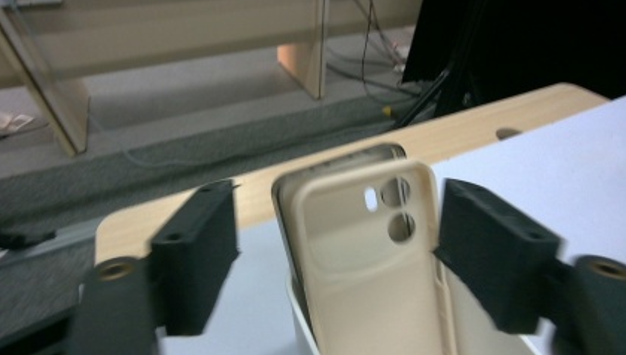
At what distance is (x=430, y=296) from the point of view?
0.653 ft

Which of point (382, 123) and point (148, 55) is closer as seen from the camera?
point (148, 55)

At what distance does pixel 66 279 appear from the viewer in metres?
1.04

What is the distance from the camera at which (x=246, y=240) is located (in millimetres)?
305

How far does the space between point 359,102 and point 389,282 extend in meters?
1.68

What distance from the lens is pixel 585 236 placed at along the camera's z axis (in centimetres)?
31.4

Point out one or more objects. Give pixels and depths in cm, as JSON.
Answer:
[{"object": "phone case", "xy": [370, 260], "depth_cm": 18.3}]

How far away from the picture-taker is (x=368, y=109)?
1.74m

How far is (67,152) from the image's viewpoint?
1435 millimetres

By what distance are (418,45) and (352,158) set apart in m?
1.46

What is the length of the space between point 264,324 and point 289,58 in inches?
74.34

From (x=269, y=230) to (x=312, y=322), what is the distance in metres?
0.15

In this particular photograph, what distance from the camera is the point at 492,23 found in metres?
1.24

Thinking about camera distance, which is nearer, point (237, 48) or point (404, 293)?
point (404, 293)

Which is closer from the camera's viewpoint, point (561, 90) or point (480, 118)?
point (480, 118)

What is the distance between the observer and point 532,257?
2.69 inches

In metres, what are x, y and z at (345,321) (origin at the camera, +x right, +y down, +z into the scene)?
(0.018, 0.081, 0.182)

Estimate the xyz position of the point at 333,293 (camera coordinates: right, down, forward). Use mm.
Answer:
(11, 63, 177)
